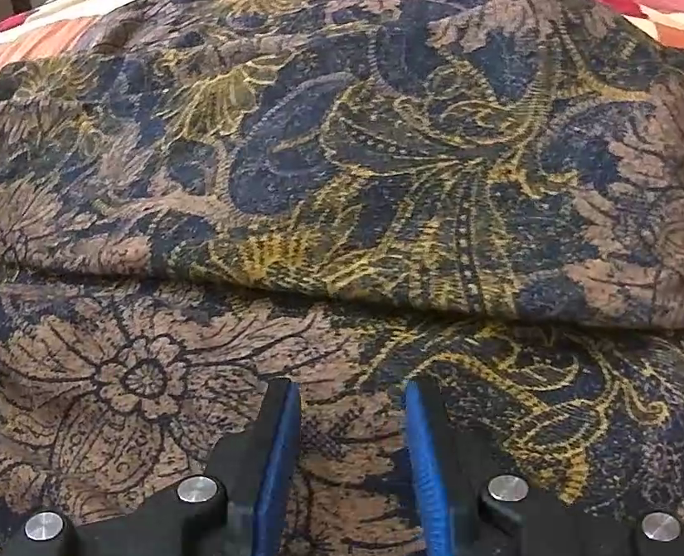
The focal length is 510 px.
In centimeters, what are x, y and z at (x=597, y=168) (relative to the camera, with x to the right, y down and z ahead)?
(9.1, -3.9, 16.4)

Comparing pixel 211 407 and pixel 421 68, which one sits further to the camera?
pixel 421 68

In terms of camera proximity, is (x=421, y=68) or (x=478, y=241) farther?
(x=421, y=68)

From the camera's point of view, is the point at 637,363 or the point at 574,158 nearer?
the point at 637,363

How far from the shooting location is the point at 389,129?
0.647ft

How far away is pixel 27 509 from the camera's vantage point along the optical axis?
0.112 m

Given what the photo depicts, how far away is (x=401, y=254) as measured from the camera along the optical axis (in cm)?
16.0

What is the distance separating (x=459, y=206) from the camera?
168 mm

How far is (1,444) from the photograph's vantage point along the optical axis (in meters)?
0.127

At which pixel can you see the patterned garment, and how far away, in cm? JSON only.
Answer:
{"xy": [355, 170], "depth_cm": 18.7}

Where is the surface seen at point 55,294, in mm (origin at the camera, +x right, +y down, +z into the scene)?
(-106, 7, 167)

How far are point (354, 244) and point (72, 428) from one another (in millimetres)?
108

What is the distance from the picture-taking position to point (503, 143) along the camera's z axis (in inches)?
7.13

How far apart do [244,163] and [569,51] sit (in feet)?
0.510

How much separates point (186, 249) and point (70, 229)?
0.221ft

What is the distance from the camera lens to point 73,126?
25.7 centimetres

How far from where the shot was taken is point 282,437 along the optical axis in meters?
0.099

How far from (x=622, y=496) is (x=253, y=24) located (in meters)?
0.288
